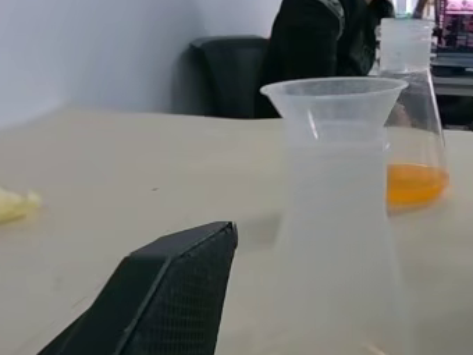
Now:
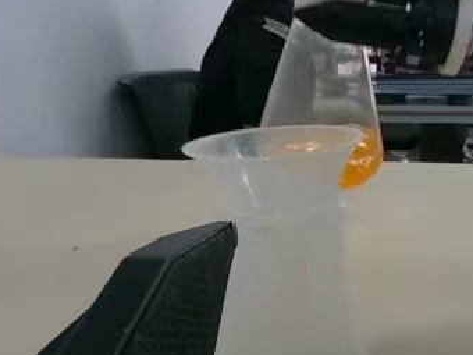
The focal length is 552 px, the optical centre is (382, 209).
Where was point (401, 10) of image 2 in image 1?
moved
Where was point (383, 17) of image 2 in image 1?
moved
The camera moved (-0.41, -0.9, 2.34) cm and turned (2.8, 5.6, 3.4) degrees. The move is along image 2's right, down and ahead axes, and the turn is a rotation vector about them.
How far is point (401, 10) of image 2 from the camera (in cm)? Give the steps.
Same point in image 1: it moved, so can't triangulate
Depth by eye ~ 35.1 cm
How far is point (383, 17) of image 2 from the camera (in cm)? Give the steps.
Same point in image 1: it moved, so can't triangulate
Depth by eye ~ 34.8 cm
